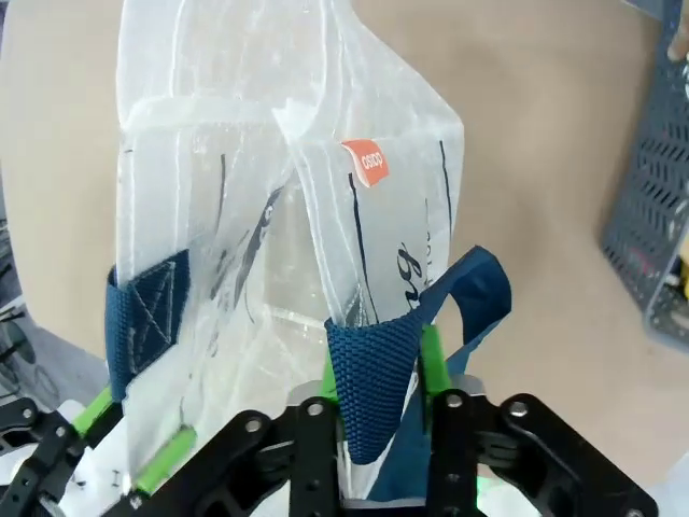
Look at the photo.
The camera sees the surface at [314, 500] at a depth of 7.1 cm.
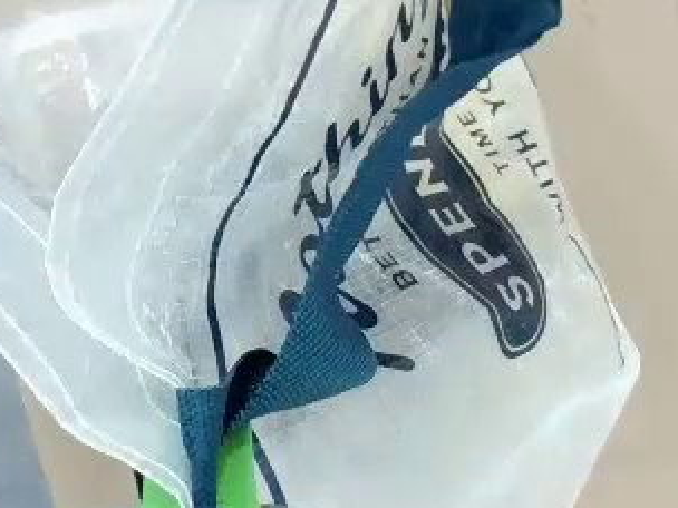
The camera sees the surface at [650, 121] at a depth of 39.4 cm.
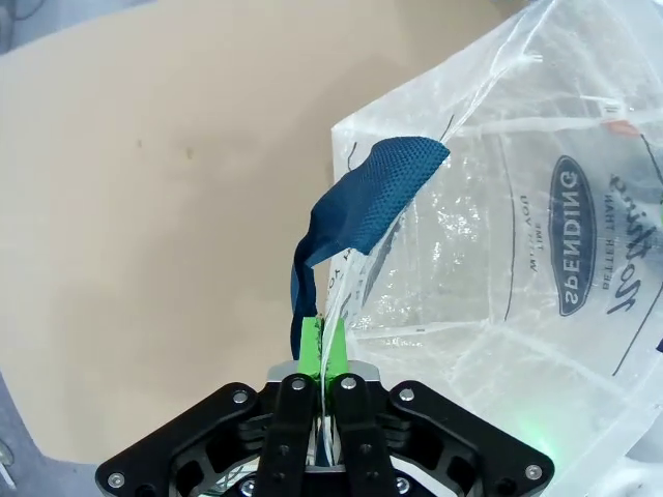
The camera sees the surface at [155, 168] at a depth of 36.3 cm.
